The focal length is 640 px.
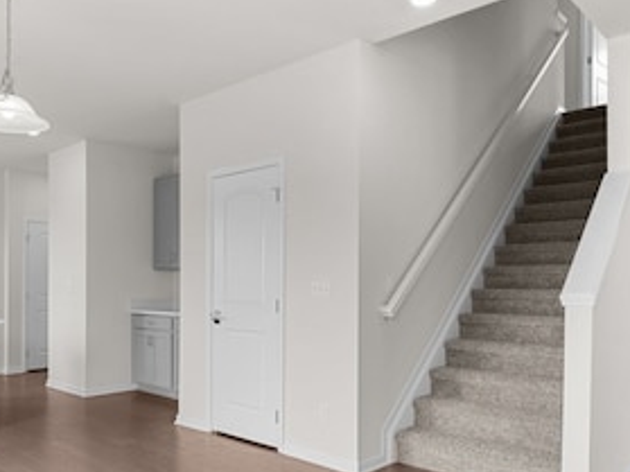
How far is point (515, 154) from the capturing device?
604cm

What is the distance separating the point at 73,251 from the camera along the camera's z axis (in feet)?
21.9

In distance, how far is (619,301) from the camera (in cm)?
385

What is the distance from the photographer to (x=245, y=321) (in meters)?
4.78

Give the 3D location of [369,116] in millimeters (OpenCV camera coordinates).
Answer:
(309, -747, 4221)

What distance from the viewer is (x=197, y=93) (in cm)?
516

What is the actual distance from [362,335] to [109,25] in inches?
96.2

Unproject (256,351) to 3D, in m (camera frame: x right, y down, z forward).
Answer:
(-0.46, 0.87, 4.68)

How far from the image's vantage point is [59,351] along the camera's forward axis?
22.2ft

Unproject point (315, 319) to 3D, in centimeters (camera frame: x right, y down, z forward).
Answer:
(-3, 57, 428)

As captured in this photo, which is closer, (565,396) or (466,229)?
(565,396)

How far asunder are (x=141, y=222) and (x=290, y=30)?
3708 millimetres

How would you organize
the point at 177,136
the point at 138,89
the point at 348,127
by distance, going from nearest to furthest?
1. the point at 348,127
2. the point at 138,89
3. the point at 177,136

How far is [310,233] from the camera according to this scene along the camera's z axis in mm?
4356

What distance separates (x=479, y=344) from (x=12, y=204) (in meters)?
6.16

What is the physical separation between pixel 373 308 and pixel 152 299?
3.67 m

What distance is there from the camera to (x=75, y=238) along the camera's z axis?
21.9 ft

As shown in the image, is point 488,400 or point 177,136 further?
point 177,136

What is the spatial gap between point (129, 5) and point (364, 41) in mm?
1494

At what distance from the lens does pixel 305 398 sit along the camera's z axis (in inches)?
170

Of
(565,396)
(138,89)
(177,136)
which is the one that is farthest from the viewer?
(177,136)

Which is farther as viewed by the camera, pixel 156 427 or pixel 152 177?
pixel 152 177

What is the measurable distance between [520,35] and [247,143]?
9.58 feet
